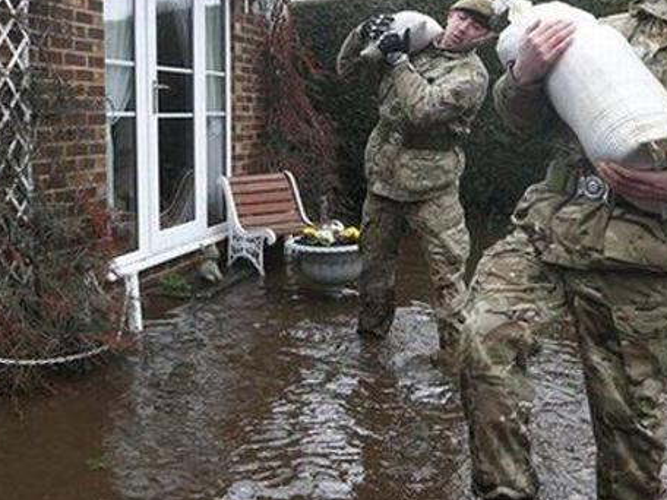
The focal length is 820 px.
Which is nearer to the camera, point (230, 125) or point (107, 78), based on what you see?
point (107, 78)

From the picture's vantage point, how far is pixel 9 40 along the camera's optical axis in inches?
160

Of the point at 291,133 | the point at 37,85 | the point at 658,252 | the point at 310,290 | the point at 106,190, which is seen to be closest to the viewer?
the point at 658,252

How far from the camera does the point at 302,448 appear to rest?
3344mm

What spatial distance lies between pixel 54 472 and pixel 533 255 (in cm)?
192

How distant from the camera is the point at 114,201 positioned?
5.41m

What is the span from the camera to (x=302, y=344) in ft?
15.6

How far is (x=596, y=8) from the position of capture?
845 centimetres

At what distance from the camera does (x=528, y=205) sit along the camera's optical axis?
100 inches

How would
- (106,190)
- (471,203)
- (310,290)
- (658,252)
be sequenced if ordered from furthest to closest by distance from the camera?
(471,203)
(310,290)
(106,190)
(658,252)

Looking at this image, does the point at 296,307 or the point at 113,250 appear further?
the point at 296,307

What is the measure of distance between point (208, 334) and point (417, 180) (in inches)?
63.1

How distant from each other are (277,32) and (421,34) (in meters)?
3.50

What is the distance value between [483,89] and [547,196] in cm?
182

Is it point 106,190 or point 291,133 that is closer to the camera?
point 106,190

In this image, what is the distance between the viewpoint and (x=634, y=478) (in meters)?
2.46

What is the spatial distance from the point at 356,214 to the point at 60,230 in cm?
552

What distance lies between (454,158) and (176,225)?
267 centimetres

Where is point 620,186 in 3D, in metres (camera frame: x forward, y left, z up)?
(2.14, -0.73, 0.16)

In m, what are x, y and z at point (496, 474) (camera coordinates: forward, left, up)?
(2.31, -0.44, -0.61)

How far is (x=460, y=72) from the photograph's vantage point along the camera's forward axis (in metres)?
4.18

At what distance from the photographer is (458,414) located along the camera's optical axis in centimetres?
372

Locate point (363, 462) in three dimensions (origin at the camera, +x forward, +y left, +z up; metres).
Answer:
(3.22, -0.11, -0.82)
